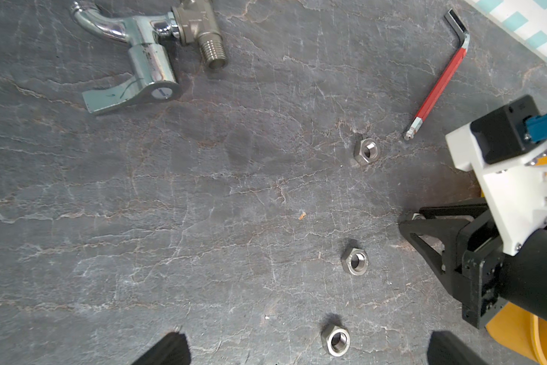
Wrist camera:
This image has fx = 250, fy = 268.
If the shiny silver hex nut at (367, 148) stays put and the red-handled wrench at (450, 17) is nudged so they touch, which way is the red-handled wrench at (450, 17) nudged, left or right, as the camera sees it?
left
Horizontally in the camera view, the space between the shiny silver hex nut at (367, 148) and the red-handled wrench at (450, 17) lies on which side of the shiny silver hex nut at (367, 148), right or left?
right
